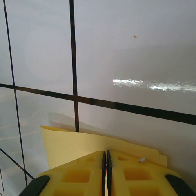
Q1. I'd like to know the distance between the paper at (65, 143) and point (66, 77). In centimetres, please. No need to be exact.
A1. Around 5 centimetres

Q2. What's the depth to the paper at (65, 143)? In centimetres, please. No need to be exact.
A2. Around 12 centimetres

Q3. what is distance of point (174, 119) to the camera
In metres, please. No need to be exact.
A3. Around 0.07 metres

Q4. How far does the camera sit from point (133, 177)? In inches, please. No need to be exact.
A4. Around 3 inches

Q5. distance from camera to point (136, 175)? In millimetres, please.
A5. Around 70 millimetres

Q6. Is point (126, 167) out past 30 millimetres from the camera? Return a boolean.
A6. True

